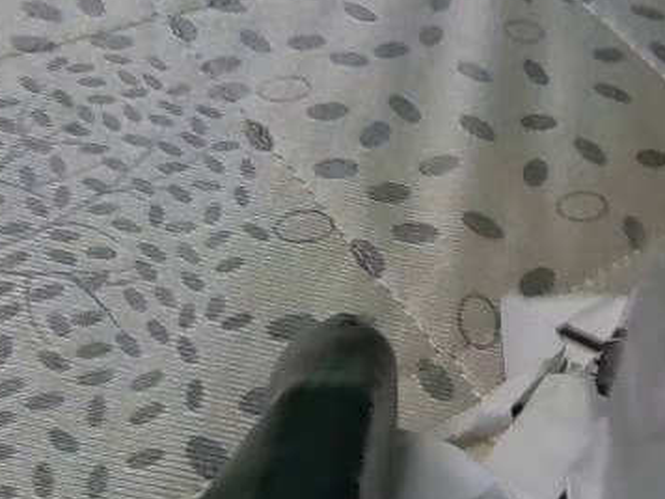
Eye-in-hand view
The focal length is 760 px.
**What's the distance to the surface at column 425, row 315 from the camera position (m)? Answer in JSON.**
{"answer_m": 0.138}

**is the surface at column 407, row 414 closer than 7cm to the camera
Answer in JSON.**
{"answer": false}

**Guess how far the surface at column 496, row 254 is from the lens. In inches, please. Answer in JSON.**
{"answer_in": 5.9}

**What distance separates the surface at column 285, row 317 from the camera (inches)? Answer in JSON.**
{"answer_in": 5.4}

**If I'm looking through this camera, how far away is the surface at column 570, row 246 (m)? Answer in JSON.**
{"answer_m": 0.151}

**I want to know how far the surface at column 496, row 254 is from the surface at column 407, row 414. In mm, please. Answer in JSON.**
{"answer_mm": 41}

